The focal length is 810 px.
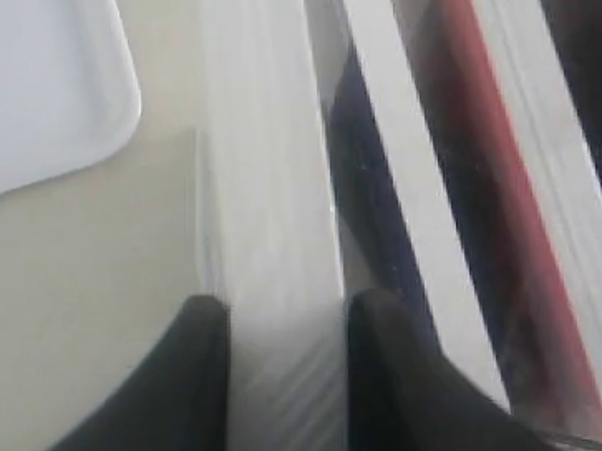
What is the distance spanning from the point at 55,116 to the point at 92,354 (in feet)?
0.394

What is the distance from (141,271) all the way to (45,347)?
5.7 centimetres

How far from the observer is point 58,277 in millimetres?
399

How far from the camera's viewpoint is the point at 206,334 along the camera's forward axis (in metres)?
0.100

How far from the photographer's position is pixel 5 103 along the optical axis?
41.2 cm

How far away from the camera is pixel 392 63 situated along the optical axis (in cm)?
20.4

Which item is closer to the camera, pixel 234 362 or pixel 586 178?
pixel 234 362

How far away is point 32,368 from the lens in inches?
15.44

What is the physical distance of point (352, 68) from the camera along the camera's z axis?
0.214 meters

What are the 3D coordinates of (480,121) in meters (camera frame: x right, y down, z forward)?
(0.047, -0.027, 0.213)

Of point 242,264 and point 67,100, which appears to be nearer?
point 242,264

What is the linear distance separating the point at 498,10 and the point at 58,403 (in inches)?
11.24

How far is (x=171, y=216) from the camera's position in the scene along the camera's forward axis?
0.404 m

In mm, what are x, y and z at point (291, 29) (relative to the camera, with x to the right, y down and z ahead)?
(-2, -31, 127)

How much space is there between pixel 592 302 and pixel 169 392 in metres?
0.130

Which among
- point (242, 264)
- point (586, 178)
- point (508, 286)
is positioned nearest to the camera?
point (242, 264)

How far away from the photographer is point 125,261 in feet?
1.314

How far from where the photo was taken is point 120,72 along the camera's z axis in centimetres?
41.4

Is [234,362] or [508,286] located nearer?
[234,362]

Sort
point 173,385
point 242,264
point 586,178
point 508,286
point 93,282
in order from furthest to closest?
point 93,282 > point 508,286 > point 586,178 > point 242,264 > point 173,385

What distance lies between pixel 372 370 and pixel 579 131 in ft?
0.406

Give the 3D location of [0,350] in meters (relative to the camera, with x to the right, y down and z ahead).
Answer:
(-0.143, 0.059, 0.393)

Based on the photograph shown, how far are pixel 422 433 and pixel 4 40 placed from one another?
39.3 centimetres
